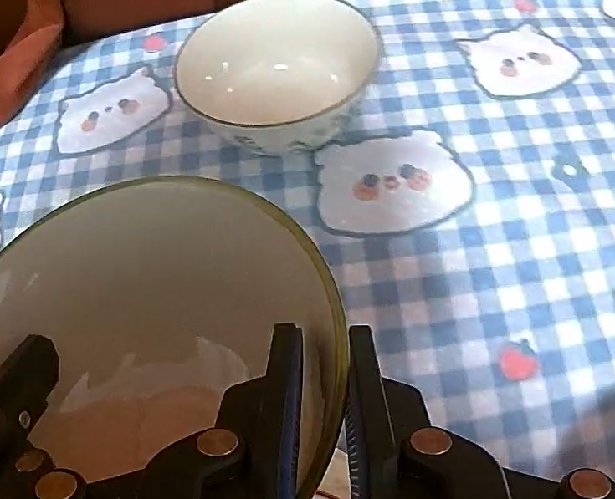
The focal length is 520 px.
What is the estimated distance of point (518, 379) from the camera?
260 millimetres

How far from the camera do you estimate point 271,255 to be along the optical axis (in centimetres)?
13.8

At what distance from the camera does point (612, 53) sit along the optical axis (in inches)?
14.55

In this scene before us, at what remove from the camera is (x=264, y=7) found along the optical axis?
32.5cm

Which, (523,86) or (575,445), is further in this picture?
(523,86)

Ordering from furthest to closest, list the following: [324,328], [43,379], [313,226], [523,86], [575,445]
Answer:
[523,86] > [313,226] > [575,445] > [43,379] > [324,328]

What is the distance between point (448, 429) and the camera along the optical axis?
9.96 inches

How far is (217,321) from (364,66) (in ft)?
0.675

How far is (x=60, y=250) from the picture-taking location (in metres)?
0.153

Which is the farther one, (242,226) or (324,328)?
(242,226)

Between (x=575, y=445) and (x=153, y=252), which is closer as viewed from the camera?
(x=153, y=252)

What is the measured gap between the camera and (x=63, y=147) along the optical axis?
37.4 cm

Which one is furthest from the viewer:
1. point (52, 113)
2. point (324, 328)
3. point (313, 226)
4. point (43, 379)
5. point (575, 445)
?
point (52, 113)

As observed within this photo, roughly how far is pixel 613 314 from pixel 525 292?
59 millimetres

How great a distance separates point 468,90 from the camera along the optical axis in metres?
0.361

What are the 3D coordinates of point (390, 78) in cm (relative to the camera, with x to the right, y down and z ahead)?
(6.3, -12.9, 37.2)

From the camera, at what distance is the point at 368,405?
0.296ft

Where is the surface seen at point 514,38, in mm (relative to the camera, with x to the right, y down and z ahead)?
(175, -176, 384)

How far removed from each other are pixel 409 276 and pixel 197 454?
0.233 metres

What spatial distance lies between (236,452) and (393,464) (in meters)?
0.025

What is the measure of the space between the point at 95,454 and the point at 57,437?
0.015 metres

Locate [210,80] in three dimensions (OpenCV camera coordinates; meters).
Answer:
(-0.064, -0.109, 0.320)

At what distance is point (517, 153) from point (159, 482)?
1.064ft
